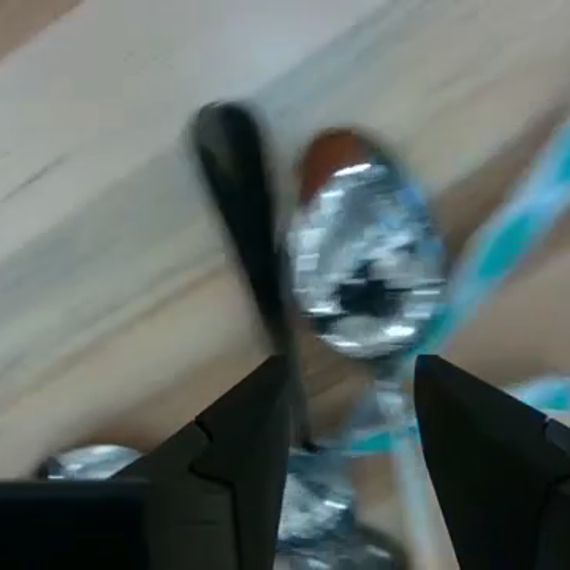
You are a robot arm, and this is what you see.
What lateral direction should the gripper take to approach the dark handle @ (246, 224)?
left
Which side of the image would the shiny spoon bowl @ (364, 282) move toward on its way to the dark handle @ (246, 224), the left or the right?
left
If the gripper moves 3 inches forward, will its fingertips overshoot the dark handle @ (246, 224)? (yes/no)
yes
